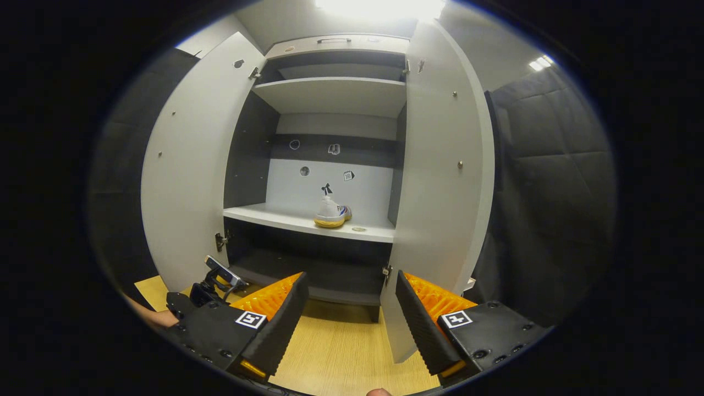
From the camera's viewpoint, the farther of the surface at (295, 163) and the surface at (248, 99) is the surface at (295, 163).
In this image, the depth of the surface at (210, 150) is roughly 0.30 m.
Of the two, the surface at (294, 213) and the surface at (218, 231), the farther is the surface at (294, 213).
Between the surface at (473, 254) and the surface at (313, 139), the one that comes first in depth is the surface at (473, 254).
